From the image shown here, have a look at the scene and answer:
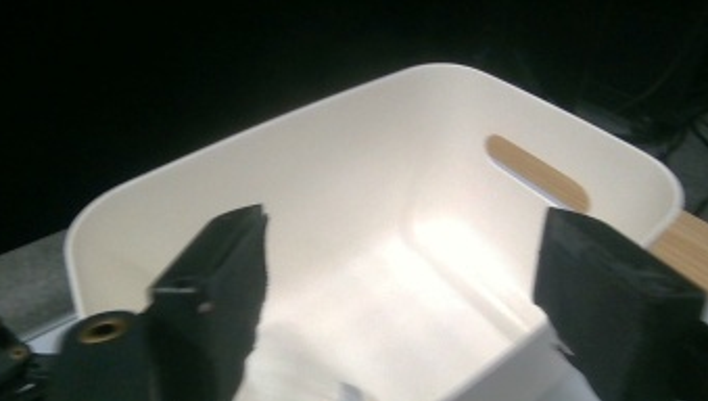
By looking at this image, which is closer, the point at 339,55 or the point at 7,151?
the point at 7,151

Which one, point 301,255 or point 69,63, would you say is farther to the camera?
point 69,63

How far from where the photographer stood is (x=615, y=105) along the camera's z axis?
1.368 meters

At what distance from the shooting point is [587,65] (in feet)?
4.175

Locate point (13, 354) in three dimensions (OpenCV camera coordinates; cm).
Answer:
(-14.9, 6.7, 19.5)

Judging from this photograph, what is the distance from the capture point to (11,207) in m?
1.037

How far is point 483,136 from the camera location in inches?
12.35

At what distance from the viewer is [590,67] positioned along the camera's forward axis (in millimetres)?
1284

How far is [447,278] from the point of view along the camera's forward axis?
0.353 metres

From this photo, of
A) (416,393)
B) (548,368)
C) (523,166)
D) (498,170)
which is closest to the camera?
(548,368)

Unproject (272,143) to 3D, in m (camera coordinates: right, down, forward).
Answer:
(-0.049, -0.034, 0.276)

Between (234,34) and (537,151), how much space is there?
0.962m

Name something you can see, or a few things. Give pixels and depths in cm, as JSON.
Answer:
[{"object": "white shuttlecock", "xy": [301, 393], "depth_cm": 27.2}]

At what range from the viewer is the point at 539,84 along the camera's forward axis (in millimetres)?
1405

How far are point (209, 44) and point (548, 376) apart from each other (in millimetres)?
1036

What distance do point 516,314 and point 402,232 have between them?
0.364 ft

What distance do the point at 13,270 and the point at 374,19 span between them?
123.2 cm

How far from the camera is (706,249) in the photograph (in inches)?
15.10
